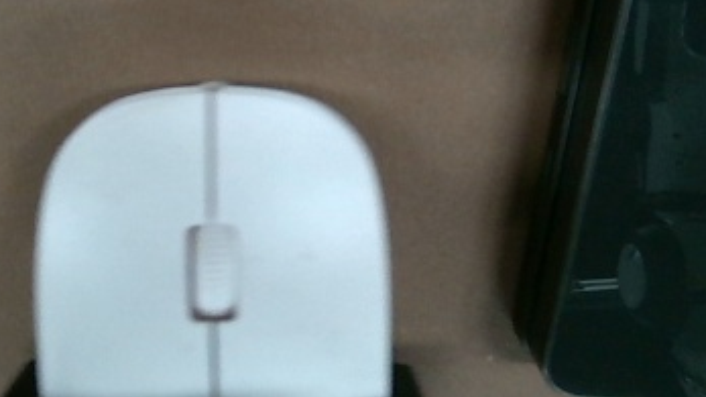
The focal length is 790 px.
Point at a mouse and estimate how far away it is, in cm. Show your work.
Location: (212, 253)
Edges: (39, 345), (389, 345)
Apparent size = 389 − 39 = 350 px
Physical size ≈ 5.8 cm
Depth = focal length × physical size / apparent size = 790 × 5.8 / 350 = 13.1 cm
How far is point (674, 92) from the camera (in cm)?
12.3
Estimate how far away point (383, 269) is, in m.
0.129
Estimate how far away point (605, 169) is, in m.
0.127
